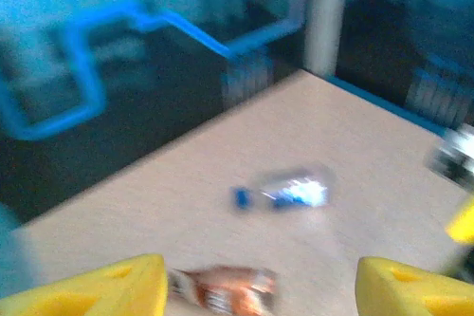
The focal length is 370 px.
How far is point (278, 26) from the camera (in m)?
0.797
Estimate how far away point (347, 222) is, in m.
0.594
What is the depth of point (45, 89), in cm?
52.3
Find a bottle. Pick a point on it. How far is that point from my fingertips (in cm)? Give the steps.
Where the fingertips would meet: at (259, 275), depth ≈ 9.3 cm
Bottle: at (300, 187), depth ≈ 58.4 cm
Forward = object depth - fingertip depth = 58.4 - 9.3 = 49.1 cm
Right of the fingertips ≈ 7.0 cm
Down from the fingertips ≈ 4.1 cm
Distance = √(forward² + right² + down²) = √(49.1² + 7.0² + 4.1²) = 49.8 cm
